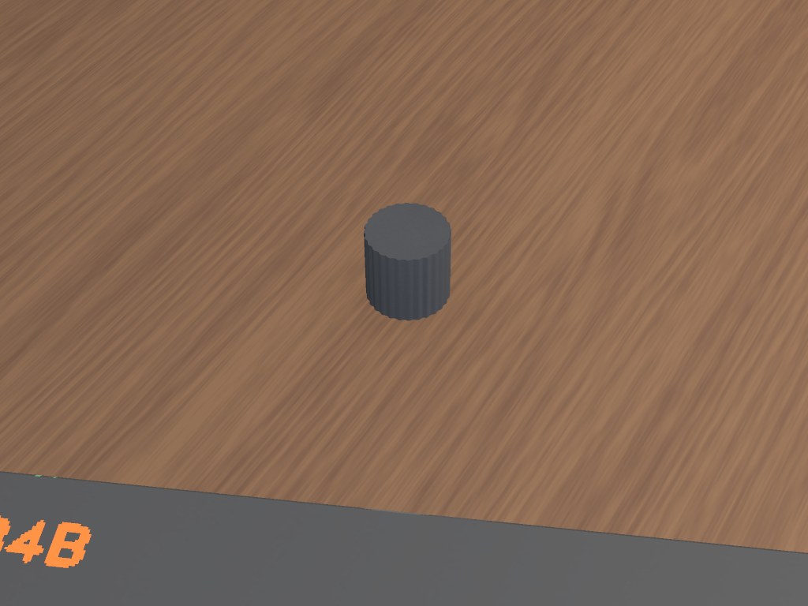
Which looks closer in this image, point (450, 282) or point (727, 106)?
point (450, 282)

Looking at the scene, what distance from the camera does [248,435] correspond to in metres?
0.393

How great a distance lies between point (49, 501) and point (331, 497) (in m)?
0.206

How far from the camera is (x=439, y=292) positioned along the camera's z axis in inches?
16.68

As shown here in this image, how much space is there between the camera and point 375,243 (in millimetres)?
414

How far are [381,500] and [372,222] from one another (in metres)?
0.090

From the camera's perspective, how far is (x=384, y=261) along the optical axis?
1.351 ft

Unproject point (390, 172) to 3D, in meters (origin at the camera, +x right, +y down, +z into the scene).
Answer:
(-0.004, -0.045, 0.478)

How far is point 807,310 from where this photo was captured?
0.428 metres

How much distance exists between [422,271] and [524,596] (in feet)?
0.830

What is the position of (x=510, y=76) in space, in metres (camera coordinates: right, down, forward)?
(0.040, -0.084, 0.517)

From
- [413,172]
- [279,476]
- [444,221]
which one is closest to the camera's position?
[279,476]

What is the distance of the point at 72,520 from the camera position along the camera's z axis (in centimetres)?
17.2

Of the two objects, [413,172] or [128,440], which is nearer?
[128,440]

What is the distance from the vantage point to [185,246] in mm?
451

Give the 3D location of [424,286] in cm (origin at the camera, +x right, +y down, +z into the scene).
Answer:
(0.6, -0.5, 41.7)

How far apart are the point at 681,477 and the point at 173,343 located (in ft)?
0.509

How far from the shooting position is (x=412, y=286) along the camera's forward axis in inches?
16.38

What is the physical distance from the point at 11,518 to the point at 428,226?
0.846 ft

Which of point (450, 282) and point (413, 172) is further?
point (413, 172)

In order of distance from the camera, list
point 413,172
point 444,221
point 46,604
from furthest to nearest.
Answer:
point 413,172
point 444,221
point 46,604

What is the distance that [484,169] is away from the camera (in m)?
0.478

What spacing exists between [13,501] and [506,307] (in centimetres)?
26.9
